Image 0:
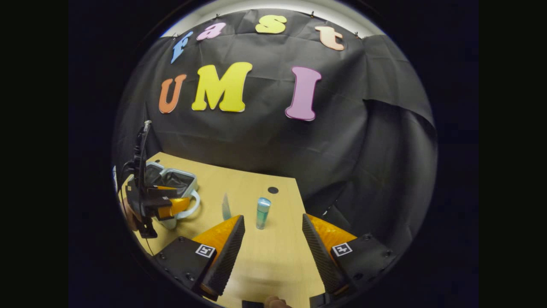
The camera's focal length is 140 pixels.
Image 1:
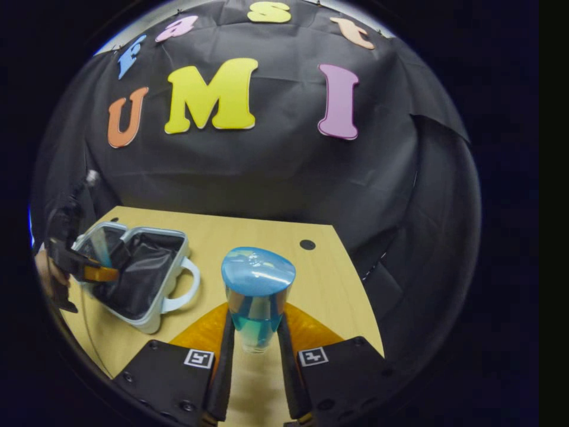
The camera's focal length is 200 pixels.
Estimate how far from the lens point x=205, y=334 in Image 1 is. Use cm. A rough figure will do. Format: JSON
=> {"result_cm": 7}
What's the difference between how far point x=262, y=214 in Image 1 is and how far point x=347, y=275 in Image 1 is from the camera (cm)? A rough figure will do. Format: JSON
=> {"result_cm": 25}
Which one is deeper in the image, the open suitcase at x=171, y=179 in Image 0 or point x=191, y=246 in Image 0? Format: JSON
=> {"result": "open suitcase at x=171, y=179 in Image 0"}
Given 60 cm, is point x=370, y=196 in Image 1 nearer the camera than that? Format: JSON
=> {"result": false}
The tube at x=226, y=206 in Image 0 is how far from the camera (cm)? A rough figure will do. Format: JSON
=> {"result_cm": 45}
